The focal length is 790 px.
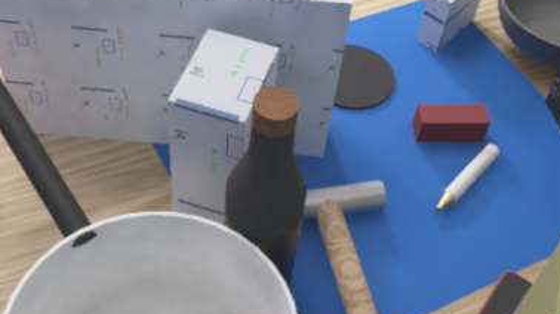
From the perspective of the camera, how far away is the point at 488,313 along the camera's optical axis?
0.681 m

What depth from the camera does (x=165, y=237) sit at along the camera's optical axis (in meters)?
0.612

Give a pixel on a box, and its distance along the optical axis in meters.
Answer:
(144,22), 0.659 meters

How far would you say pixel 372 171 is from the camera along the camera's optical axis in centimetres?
78.0

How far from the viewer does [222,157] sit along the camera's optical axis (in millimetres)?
626

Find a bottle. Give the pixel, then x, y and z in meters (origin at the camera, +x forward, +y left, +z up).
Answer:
[268, 182], at (0.548, 0.008, -0.018)

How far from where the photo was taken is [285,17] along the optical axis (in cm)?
64.7

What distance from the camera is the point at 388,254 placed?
721 mm

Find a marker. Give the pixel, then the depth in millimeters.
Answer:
(468, 176), 767 millimeters
